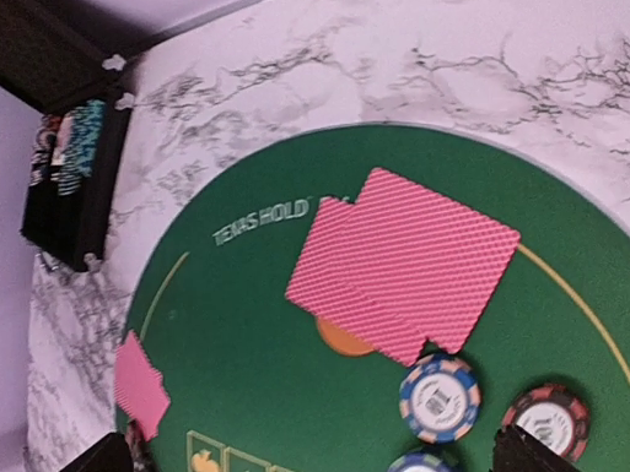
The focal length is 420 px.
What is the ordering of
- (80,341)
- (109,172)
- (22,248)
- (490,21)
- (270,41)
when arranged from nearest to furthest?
(490,21) → (270,41) → (109,172) → (80,341) → (22,248)

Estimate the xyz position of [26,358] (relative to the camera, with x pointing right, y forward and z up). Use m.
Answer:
(-0.545, 0.648, -0.228)

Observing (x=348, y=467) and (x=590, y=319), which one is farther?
(x=348, y=467)

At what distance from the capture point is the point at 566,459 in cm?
14.1

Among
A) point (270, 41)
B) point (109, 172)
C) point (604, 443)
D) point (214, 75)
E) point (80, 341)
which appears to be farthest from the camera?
point (80, 341)

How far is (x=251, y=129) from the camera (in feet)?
0.982

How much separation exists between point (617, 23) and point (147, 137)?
400 millimetres

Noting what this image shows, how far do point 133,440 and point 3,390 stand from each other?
0.513 metres

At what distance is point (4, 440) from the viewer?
2.007 feet

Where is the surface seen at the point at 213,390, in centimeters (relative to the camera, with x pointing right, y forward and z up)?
(-7.4, 28.7, -11.2)

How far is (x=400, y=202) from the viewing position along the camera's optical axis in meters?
0.216

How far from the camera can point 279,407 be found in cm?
24.8

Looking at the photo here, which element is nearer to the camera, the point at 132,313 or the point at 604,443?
the point at 604,443

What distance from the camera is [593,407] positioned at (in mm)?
144

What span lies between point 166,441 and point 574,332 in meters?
0.318

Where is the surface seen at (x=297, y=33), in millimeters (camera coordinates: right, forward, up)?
(-12, 285, 148)

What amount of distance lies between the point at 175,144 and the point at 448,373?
29.9 centimetres

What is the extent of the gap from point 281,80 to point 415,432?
240 millimetres

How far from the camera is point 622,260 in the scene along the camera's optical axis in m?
0.147

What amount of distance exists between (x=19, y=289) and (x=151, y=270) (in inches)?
18.68

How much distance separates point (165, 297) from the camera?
33.7 cm

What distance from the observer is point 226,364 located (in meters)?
0.281

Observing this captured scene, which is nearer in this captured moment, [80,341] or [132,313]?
[132,313]
